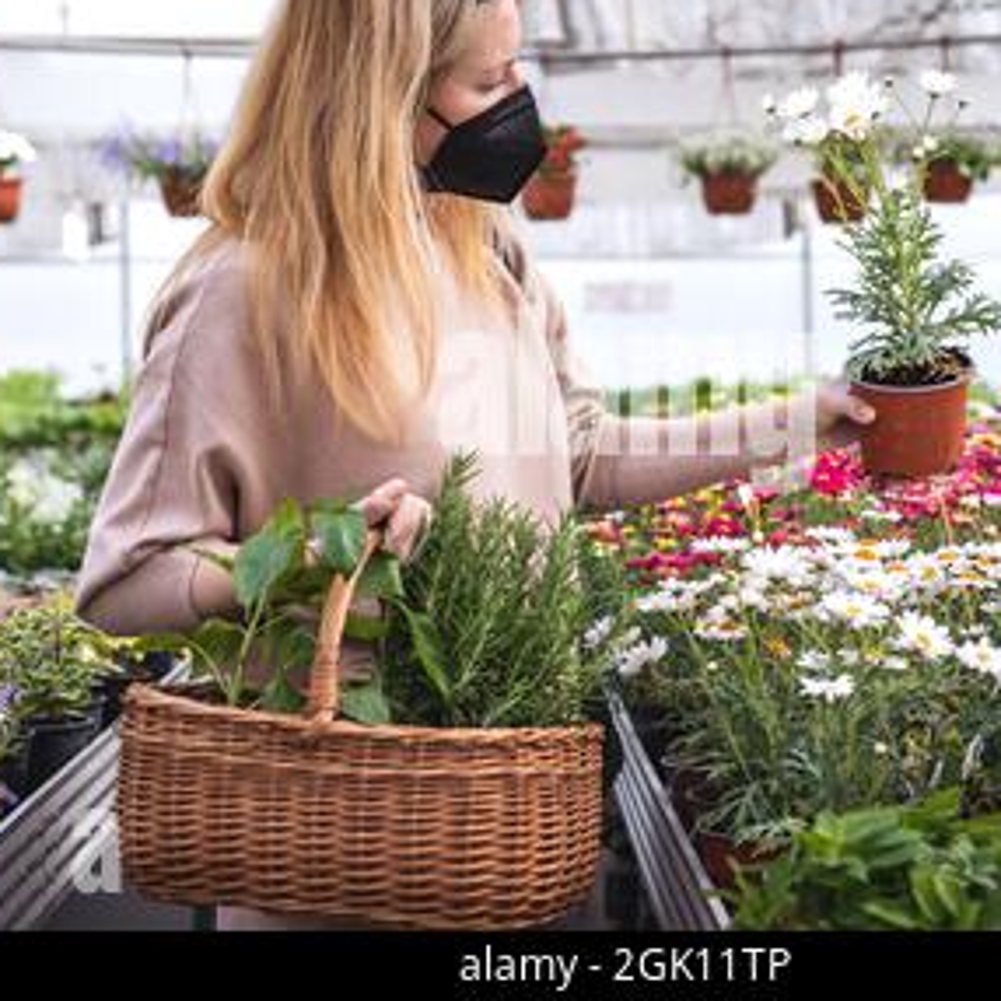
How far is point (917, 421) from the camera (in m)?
2.06
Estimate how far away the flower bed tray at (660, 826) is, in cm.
206.6
